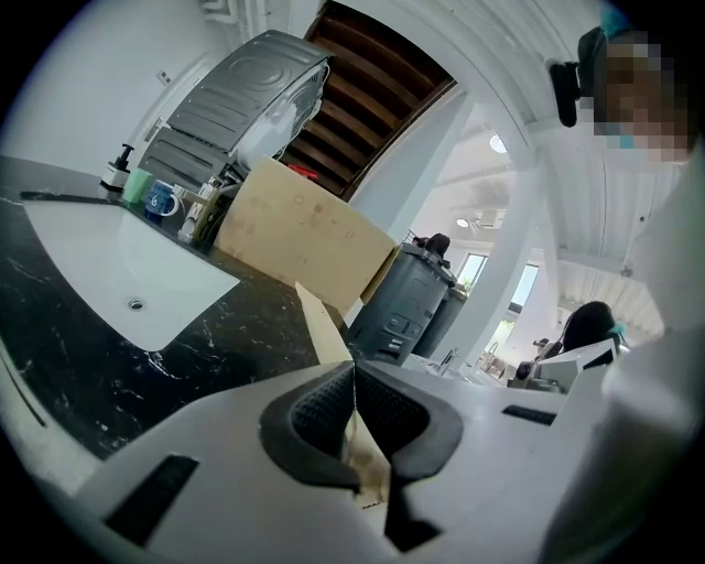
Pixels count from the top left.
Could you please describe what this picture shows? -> A gripper holds a piece of tan material beside a dark countertop with a sink, in a bright room with white walls and beams.
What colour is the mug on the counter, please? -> Blue
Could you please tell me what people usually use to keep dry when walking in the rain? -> An umbrella or raincoat
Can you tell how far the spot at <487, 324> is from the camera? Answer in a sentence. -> The spot at <487, 324> has a depth from the camera of 88.3 centimetres.
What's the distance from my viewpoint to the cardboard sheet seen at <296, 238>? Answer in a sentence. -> The cardboard sheet seen at <296, 238> appears at a camera distance of 46.1 centimetres.
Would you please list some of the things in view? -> Sink, mug, pump bottle, cardboard, gripper, grey bin
